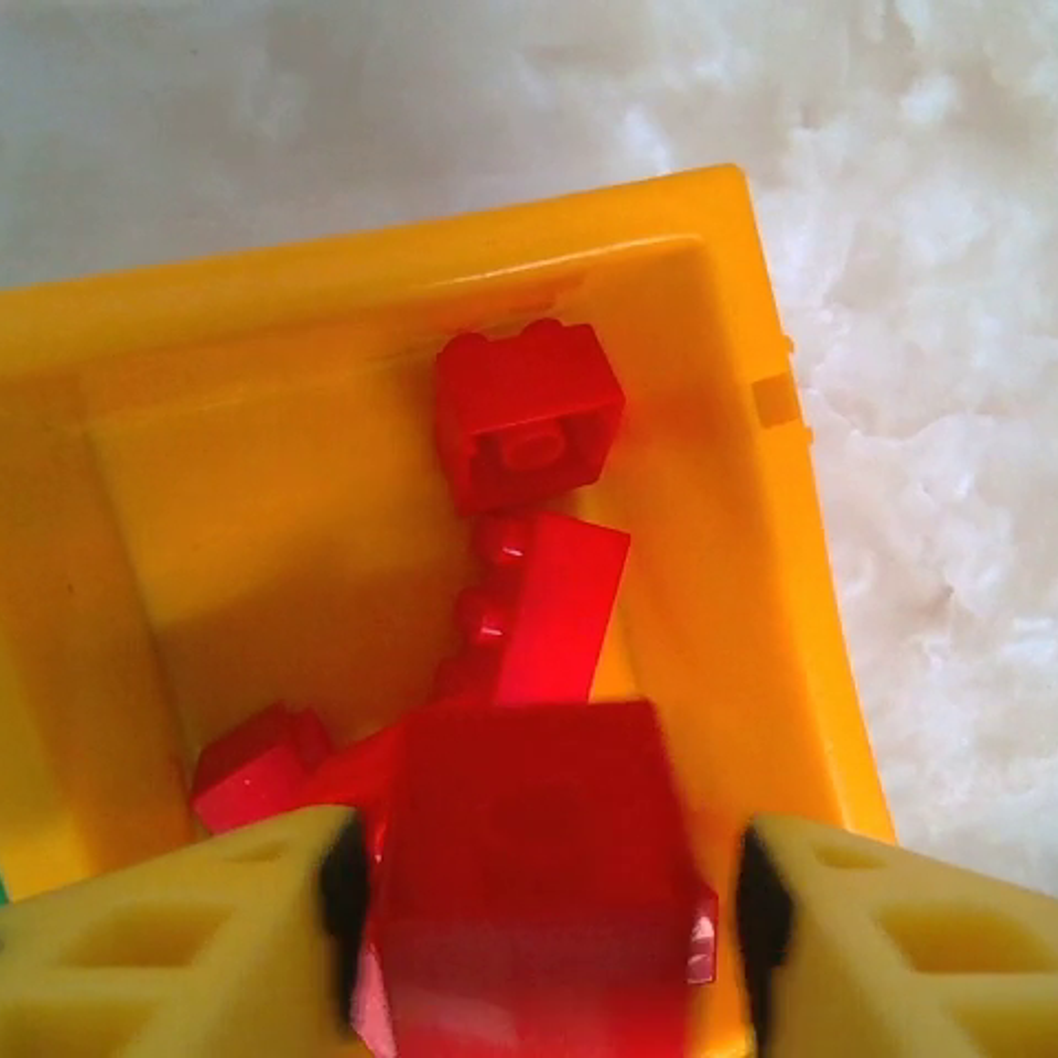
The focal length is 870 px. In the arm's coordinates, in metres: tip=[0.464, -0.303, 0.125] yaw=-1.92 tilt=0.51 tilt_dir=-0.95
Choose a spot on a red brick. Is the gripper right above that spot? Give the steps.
Red brick: at (527, 871)
Spot straight below the gripper: (552, 852)
Error right in the picture ≈ -0.005 m
Error up in the picture ≈ 0.002 m
Picture right, in the arm's axes = (cos(yaw), sin(yaw)) = (cos(-1.92), sin(-1.92)) = (-0.342, -0.940)
Picture up, in the arm's axes = (-sin(yaw), cos(yaw)) = (0.940, -0.342)
Move = error right × picture right + error up × picture up = -0.005 × (-0.342, -0.940) + 0.002 × (0.940, -0.342) = (0.004, 0.004) m
Target = tip + move = (0.464, -0.303) + (0.004, 0.004) = (0.468, -0.299) m
Distance to move = √(0.004² + 0.004²) = 0.006 m
Lined up (within 0.02 m)? 0.006 < 0.02, so yes
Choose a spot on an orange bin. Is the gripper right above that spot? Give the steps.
Orange bin: at (296, 276)
Spot straight below the gripper: (552, 852)
Error right in the picture ≈ -0.025 m
Error up in the picture ≈ 0.066 m
Picture right, in the arm's axes = (cos(yaw), sin(yaw)) = (cos(-1.92), sin(-1.92)) = (-0.342, -0.940)
Picture up, in the arm's axes = (-sin(yaw), cos(yaw)) = (0.940, -0.342)
Move = error right × picture right + error up × picture up = -0.025 × (-0.342, -0.940) + 0.066 × (0.940, -0.342) = (0.071, 0.001) m
Target = tip + move = (0.464, -0.303) + (0.071, 0.001) = (0.535, -0.302) m
Distance to move = √(0.071² + 0.001²) = 0.071 m
Lined up (within 0.02 m)? 0.071 ≥ 0.02, so no
